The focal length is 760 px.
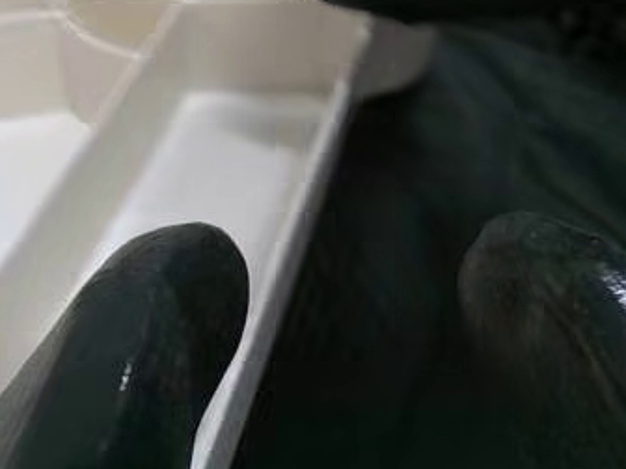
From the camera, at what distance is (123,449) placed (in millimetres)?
61

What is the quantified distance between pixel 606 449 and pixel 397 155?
0.19 m

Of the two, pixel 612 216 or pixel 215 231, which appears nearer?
pixel 215 231

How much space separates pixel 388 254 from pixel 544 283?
137mm

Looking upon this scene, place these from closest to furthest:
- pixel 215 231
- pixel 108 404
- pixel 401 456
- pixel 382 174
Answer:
1. pixel 108 404
2. pixel 215 231
3. pixel 401 456
4. pixel 382 174

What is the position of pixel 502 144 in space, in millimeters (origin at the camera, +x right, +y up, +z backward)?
(66, 32, -268)

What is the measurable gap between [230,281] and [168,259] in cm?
1.3

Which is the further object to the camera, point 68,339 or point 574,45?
point 574,45

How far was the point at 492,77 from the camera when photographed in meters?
0.30

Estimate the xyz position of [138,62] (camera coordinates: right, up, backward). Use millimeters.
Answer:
(-45, 45, -192)

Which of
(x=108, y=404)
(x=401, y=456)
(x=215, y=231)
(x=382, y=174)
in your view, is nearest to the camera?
(x=108, y=404)

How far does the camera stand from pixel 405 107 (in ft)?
0.89

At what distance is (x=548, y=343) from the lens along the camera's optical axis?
0.08 metres

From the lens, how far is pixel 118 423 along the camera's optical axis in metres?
0.06

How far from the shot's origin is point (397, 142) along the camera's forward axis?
0.26 metres

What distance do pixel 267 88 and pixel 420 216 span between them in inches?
2.39

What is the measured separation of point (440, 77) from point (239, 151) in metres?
0.11

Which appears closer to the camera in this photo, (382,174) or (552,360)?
(552,360)

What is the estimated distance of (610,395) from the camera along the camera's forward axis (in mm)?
66

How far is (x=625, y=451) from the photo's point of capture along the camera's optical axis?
6.4 centimetres

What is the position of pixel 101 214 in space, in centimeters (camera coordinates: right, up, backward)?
(-5.1, 0.5, -18.0)

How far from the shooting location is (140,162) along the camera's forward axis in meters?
0.20
